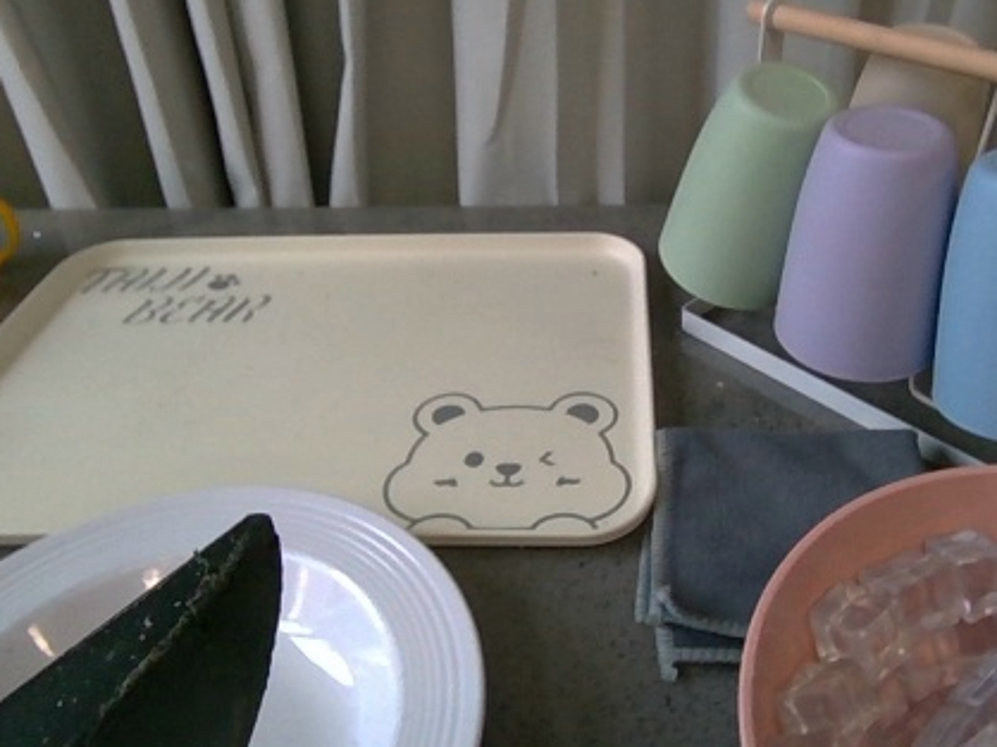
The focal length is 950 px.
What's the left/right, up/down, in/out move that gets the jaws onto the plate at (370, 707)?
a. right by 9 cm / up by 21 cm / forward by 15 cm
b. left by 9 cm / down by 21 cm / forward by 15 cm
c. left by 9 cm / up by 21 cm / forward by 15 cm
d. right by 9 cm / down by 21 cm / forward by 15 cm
b

